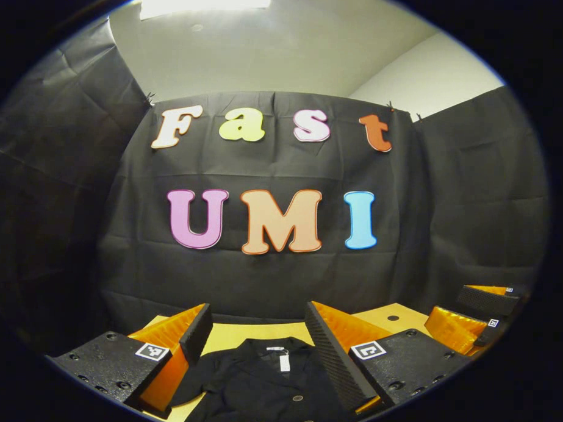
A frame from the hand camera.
Seen from the camera, the point at <186, 216> lies at a depth of 30 inches.
The distance from the camera to the point at <135, 246> is 28 inches.
From the point at <147, 123> to the point at <324, 251> it is 48 inches.
From the viewpoint of this photo, the point at <324, 251> is 30 inches away.
The point at <260, 218> lies at roughly 30 inches from the camera.
The camera sees the point at <276, 236> at a depth of 30 inches.
The camera is separated from the point at <396, 105> by 39 inches.
